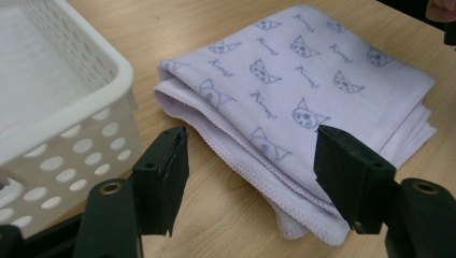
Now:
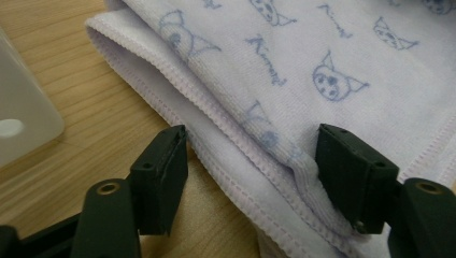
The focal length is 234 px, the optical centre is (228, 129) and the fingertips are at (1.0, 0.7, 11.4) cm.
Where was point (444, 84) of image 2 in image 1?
[380, 114]
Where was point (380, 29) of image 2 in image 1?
[338, 80]
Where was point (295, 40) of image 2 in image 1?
[281, 91]
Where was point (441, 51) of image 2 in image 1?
[379, 91]
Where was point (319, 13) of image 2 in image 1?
[297, 72]
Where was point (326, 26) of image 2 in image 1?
[301, 81]
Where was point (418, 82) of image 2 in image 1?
[363, 113]
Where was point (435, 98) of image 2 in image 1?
[373, 123]
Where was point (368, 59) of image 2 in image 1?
[329, 101]
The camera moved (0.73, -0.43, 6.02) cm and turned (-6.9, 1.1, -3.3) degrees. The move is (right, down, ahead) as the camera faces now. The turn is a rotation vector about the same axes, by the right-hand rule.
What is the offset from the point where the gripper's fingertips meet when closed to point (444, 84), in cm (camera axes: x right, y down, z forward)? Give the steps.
Same point in image 1: (380, 114)
Lens distortion: small
With the camera's turn undone = (380, 114) rotated by (6.9, -1.1, 3.3) degrees = (377, 94)
Shift in x = 377 - 444 = -67 px
Pixels from centre = 377 - 228 = 149 px
Depth = (focal length · move right - pixels from centre · move ahead) / shift = (234 · 0.73 - 149 · 6.02) / (-67) = (170.82 - 896.98) / (-67) = -726.16 / (-67) = 10.8 cm
Right of the camera = (x - centre x) · depth / focal length = (444 - 228) · 10.8 / 234 = 10.0 cm
Down from the camera = (y - centre y) · depth / focal length = (84 - 129) · 10.8 / 234 = -2.1 cm
Offset = (right, down, depth) - fingertips = (10.0, -2.1, 10.8) - (1.0, 0.7, 11.4) = (9.0, -2.8, -0.6) cm
Would the fingertips close on that exact spot? no
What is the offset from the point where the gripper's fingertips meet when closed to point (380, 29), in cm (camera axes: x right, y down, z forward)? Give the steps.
Same point in image 1: (338, 80)
Lens distortion: small
With the camera's turn undone = (338, 80) rotated by (6.9, -1.1, 3.3) degrees = (339, 57)
Shift in x = 339 - 380 = -41 px
Pixels from centre = 339 - 228 = 111 px
Depth = (focal length · move right - pixels from centre · move ahead) / shift = (234 · 0.73 - 111 · 6.02) / (-41) = (170.82 - 668.22) / (-41) = -497.4 / (-41) = 12.1 cm
Right of the camera = (x - centre x) · depth / focal length = (380 - 228) · 12.1 / 234 = 7.9 cm
Down from the camera = (y - centre y) · depth / focal length = (29 - 129) · 12.1 / 234 = -5.2 cm
Offset = (right, down, depth) - fingertips = (7.9, -5.2, 12.1) - (1.0, 0.7, 11.4) = (6.9, -5.9, 0.7) cm
Would the fingertips close on that exact spot? no
